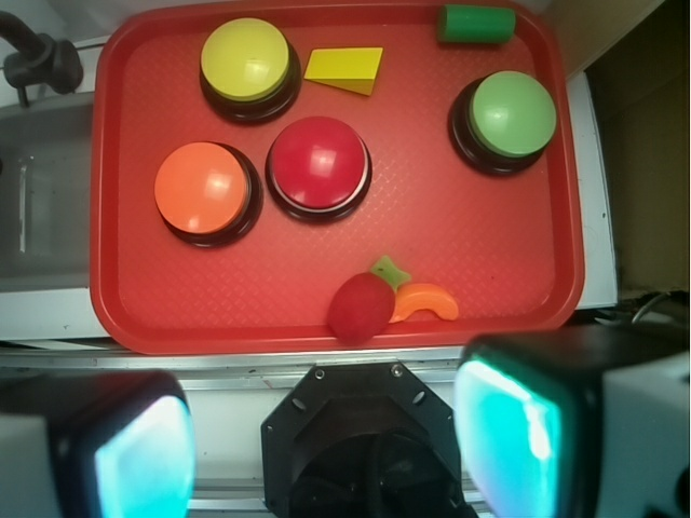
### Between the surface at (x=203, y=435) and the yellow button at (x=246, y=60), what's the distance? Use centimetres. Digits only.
30.1

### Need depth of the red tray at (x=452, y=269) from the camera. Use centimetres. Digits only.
29.7

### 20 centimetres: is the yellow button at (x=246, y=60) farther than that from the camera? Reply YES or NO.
YES

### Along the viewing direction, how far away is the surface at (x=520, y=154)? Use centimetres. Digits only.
27.3

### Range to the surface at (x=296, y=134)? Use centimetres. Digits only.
26.6

